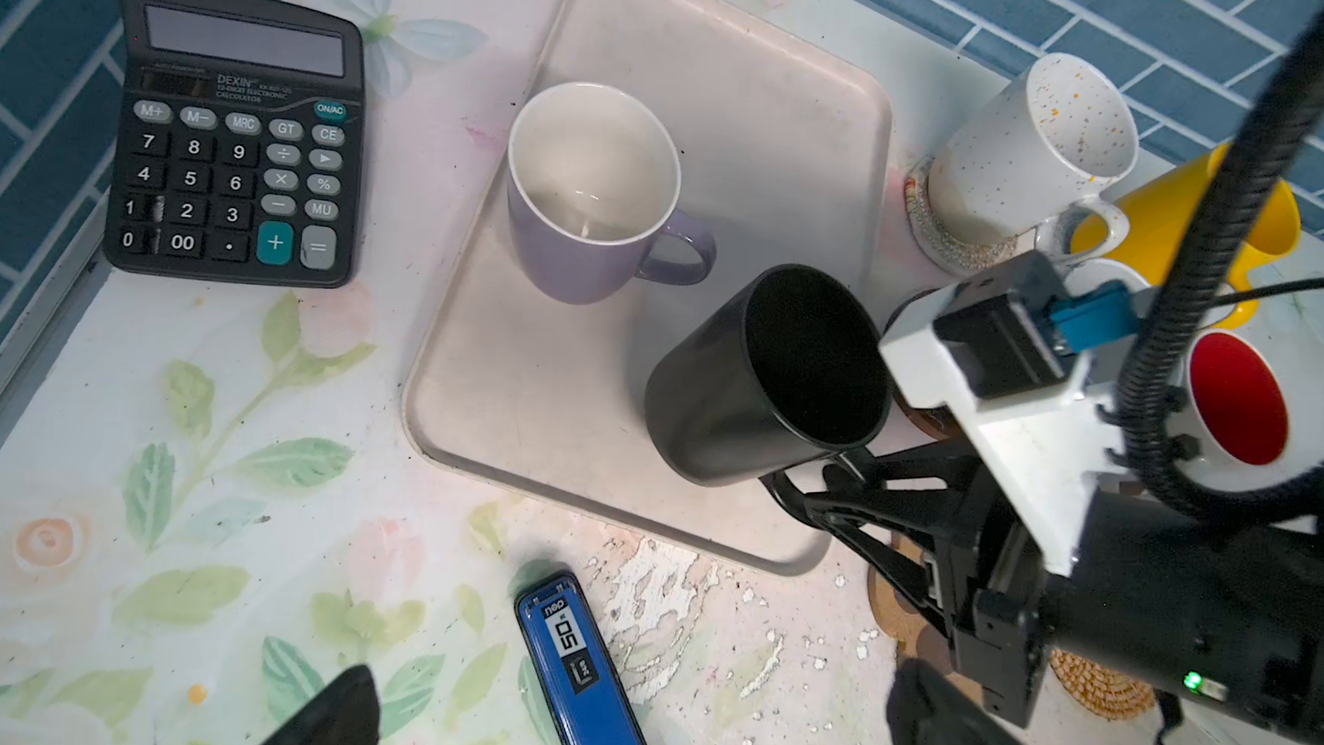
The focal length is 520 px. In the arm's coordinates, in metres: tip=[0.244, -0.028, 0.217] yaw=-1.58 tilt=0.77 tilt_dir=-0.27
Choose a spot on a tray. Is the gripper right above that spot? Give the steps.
Tray: pixel (712, 75)
Where the gripper would land: (534, 588)
Error right in the image ~ 0.121 m
Error up in the image ~ 0.347 m
Image right, in the arm's axes = (cos(yaw), sin(yaw)) = (cos(-1.58), sin(-1.58)) = (-0.009, -1.000)
Image up, in the arm's axes = (-sin(yaw), cos(yaw)) = (1.000, -0.009)
Move = error right * image right + error up * image up = 0.121 * (-0.009, -1.000) + 0.347 * (1.000, -0.009) = (0.346, -0.124) m
Target = tip + move = (0.244, -0.028) + (0.346, -0.124) = (0.590, -0.152) m
Length of the move = sqrt(0.346**2 + (-0.124)**2) = 0.368 m
Lined up (within 0.02 m)? 0.368 >= 0.02, so no
